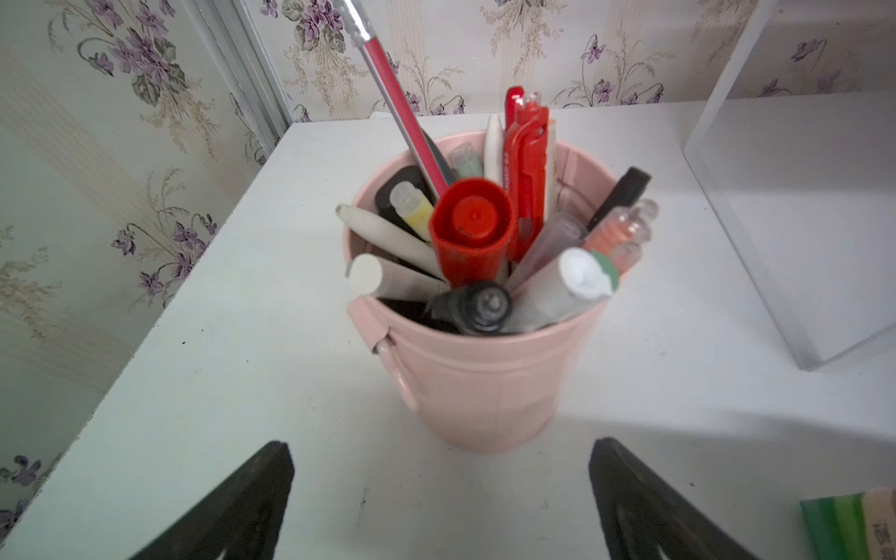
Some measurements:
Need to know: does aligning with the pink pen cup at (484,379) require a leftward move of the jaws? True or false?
False
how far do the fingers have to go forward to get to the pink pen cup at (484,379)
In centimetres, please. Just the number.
0.6
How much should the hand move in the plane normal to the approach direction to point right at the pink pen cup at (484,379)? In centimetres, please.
right 1.2 / up 2.2
